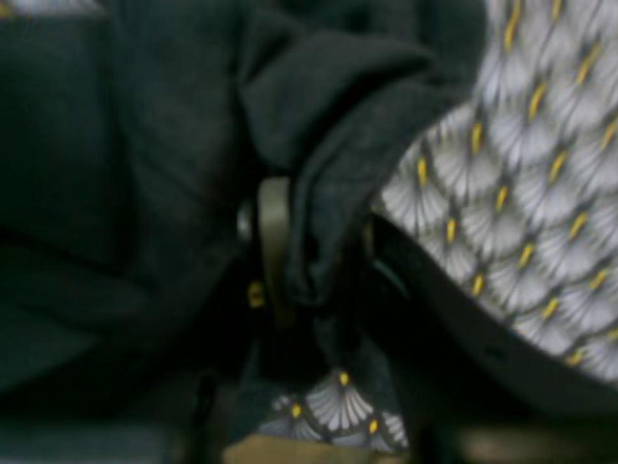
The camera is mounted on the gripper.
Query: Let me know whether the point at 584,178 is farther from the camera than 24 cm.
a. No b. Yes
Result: a. No
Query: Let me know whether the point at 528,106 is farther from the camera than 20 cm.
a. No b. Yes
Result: a. No
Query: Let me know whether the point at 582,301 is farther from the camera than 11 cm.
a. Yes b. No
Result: a. Yes
